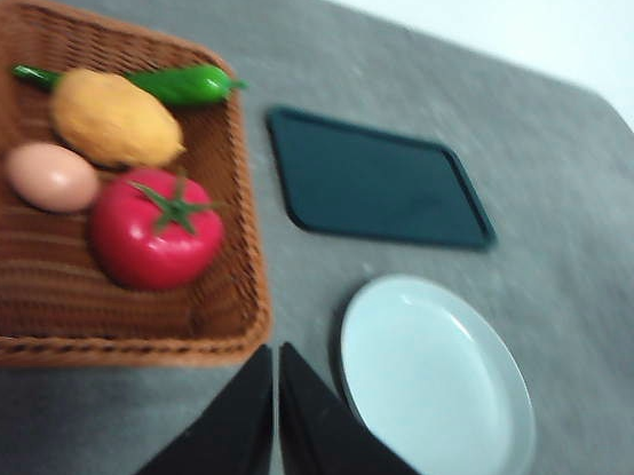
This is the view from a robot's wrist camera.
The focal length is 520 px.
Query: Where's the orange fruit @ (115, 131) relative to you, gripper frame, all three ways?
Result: Left by 11.4 cm, up by 1.1 cm, forward by 26.1 cm.
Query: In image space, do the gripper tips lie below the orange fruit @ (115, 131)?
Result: Yes.
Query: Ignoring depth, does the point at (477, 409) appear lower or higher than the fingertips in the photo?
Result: Lower.
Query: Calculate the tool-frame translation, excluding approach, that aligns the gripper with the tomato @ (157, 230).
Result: Left by 7.2 cm, down by 3.6 cm.
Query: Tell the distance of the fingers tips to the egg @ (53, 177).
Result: 26.7 cm.
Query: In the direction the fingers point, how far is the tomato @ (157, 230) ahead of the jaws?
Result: 18.7 cm.
